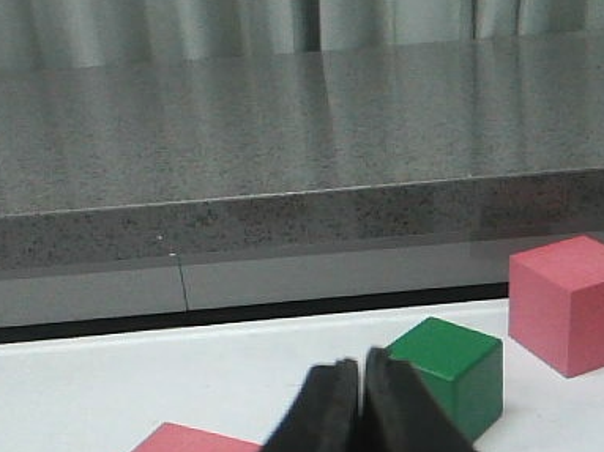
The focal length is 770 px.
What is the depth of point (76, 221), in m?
0.527
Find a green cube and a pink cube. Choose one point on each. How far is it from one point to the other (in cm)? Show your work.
Green cube: pixel (458, 359), depth ≈ 40.4 cm
Pink cube: pixel (576, 292), depth ≈ 44.4 cm
Offset in the image plane ≈ 8.0 cm
Depth offset = 44.4 - 40.4 = 4.0 cm
Total distance = √(offset in the image plane² + depth offset²) = √(8.0² + 4.0²) = 8.9 cm
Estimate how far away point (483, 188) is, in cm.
52.8
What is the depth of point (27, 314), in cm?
56.2
